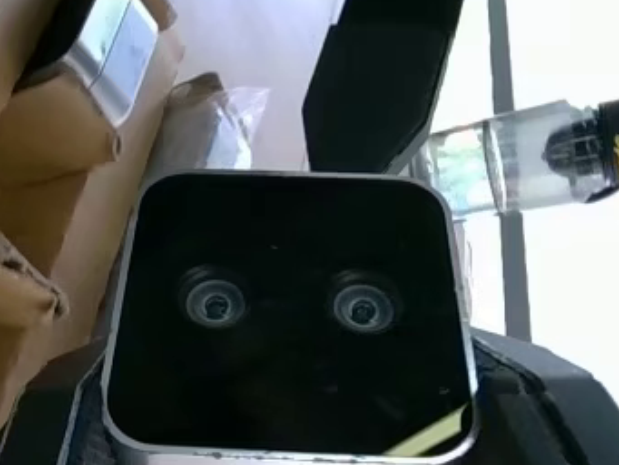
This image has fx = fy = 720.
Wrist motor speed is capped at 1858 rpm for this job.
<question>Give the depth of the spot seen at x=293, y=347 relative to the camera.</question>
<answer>Approx. 3.4 inches</answer>
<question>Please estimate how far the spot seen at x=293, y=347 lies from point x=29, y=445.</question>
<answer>Approx. 1.3 inches</answer>
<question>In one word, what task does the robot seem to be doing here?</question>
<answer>Packing</answer>
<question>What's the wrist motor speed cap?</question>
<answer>1858 rpm</answer>
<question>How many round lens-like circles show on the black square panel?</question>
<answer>There are two of them on the panel.</answer>
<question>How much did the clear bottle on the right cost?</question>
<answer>I can't tell its price from a photo.</answer>
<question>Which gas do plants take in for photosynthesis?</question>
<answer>Carbon dioxide</answer>
